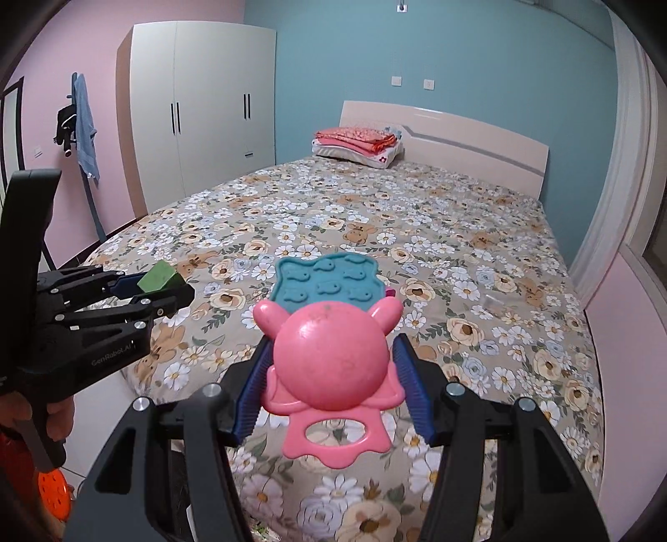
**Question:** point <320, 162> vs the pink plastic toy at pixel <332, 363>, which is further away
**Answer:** Point <320, 162> is the more distant one.

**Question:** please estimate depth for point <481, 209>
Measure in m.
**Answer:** 1.158 meters.

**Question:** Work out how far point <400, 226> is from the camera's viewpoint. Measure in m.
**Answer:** It's 0.901 meters away.

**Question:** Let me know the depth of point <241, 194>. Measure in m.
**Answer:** Close to 1.157 meters.

